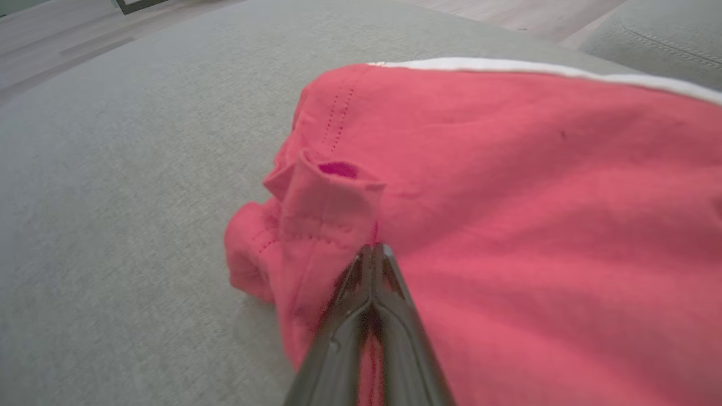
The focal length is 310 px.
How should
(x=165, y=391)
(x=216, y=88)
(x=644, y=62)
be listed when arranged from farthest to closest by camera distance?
(x=644, y=62) → (x=216, y=88) → (x=165, y=391)

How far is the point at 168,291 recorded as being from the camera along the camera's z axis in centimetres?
13.9

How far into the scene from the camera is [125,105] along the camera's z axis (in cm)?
27.5

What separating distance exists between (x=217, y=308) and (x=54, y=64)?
206.6 centimetres

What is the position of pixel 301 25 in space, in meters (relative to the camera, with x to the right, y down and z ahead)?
(-0.067, -0.201, 0.362)

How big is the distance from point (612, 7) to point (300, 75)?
174.8 centimetres

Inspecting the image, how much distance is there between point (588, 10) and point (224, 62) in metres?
1.664

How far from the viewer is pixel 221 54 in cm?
32.6

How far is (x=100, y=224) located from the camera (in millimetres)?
180

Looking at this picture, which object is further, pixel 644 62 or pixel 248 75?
pixel 644 62

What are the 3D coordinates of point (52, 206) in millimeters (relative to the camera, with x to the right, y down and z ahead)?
(-209, 2, 203)

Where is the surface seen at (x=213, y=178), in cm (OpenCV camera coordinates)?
(-8.8, -1.5, 18.6)

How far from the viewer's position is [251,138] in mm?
206

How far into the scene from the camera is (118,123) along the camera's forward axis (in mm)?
255

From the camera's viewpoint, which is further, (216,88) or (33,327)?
(216,88)

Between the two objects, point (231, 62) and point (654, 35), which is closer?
point (231, 62)

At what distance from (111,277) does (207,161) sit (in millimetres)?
84

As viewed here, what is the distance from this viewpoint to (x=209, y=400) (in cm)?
10.5

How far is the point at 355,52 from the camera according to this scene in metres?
0.284

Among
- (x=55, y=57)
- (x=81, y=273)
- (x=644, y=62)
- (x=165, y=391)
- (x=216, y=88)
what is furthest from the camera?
(x=55, y=57)

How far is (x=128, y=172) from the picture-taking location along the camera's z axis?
20.7 cm

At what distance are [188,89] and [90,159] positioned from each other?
9.5 centimetres

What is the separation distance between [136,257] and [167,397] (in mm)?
78
